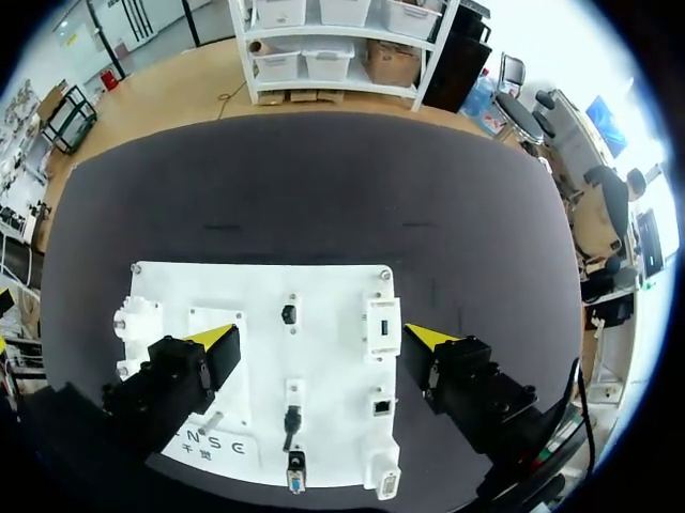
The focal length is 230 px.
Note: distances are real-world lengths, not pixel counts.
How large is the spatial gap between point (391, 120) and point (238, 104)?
1.372 meters

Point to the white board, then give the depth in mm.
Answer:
(333, 290), 206 mm

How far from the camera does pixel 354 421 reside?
16.9 centimetres

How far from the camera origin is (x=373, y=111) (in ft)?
3.885

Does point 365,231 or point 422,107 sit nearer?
point 365,231

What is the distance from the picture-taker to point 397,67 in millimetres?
957

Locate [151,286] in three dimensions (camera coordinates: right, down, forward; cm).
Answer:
(-19.9, 4.2, 19.3)

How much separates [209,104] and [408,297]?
1.697m

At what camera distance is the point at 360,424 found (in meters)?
0.168

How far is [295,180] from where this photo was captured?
0.245m

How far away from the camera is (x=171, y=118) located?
1.134 m

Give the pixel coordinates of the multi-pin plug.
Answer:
[294, 470]

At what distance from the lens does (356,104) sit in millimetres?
1200

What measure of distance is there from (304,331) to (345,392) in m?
0.070

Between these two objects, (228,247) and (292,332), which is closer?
(292,332)

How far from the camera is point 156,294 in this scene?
191 mm

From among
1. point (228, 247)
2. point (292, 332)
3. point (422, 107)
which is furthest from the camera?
point (422, 107)

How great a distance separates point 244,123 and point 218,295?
0.235 meters

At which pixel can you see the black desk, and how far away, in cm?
(322,182), 24.6 cm

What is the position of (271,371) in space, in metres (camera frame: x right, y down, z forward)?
(-0.053, 0.111, 0.180)
